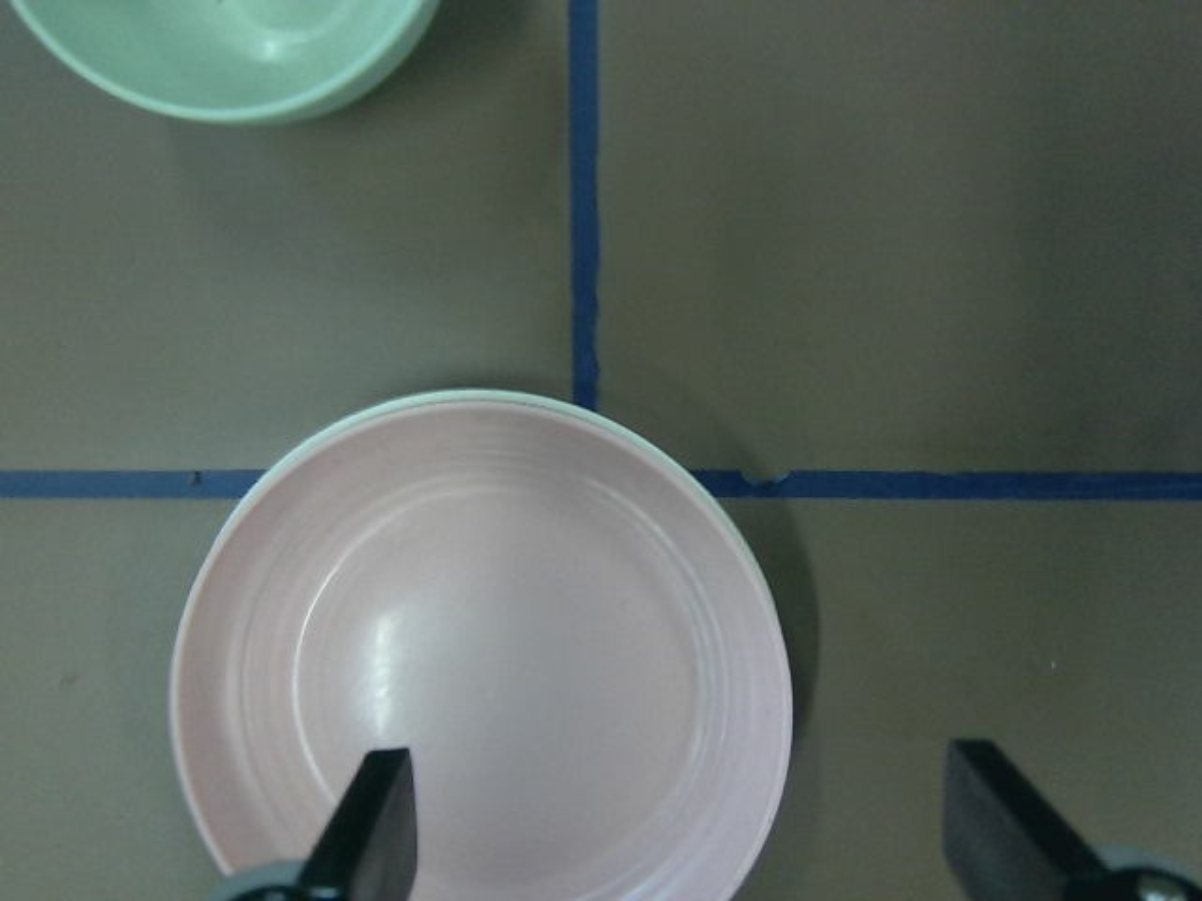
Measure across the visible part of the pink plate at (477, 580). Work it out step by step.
Physical span ≈ 20.4 cm
Opposite edges: (177, 645), (782, 645)
Apparent span = 782 - 177 = 605 px
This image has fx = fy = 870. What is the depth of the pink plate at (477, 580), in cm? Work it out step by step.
Depth = focal length * physical span / apparent span = 870 * 20.4 / 605 = 29.3 cm
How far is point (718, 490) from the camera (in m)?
0.321
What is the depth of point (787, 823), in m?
0.334
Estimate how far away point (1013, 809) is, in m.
0.123
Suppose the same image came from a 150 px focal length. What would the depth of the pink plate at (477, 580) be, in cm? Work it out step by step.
Depth = focal length * physical span / apparent span = 150 * 20.4 / 605 = 5.1 cm
